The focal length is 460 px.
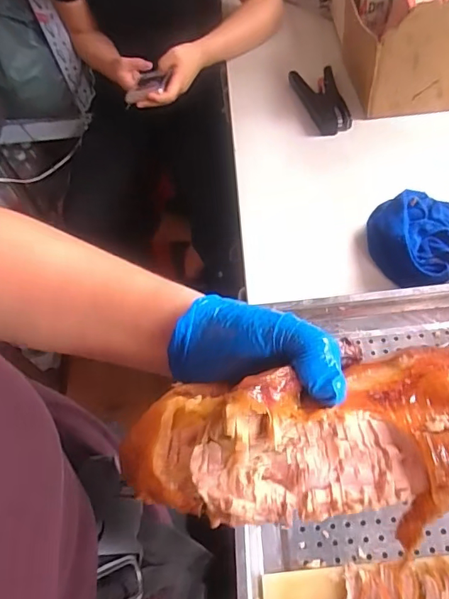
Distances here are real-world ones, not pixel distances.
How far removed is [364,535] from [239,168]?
669 mm

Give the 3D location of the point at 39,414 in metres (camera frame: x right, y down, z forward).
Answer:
(-0.088, 0.059, 0.237)

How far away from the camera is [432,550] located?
423 millimetres

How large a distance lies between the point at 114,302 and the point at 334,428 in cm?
16.6

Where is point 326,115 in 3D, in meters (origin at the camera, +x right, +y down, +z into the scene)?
(0.194, -0.327, 0.834)

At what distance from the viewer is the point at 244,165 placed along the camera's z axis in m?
0.885

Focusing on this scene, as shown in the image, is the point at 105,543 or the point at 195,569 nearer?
the point at 105,543

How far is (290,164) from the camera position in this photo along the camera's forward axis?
33.41 inches

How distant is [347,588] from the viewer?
15.89 inches

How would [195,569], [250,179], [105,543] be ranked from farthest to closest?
[250,179]
[195,569]
[105,543]

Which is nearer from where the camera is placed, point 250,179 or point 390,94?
point 390,94

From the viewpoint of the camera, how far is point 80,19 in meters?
1.118

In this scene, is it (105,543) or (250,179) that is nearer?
(105,543)

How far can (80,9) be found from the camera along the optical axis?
43.14 inches

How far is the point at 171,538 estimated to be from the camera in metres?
0.360

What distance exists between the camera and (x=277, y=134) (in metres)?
0.860

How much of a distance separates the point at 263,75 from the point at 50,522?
3.200ft

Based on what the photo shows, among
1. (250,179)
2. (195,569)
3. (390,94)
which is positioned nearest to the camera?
(195,569)

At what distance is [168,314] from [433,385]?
167 mm

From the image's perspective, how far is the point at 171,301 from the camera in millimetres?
303

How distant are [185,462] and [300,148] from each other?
726 mm

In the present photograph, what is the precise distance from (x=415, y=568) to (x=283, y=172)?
669mm

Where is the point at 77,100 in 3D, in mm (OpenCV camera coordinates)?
(-371, -518, 1311)
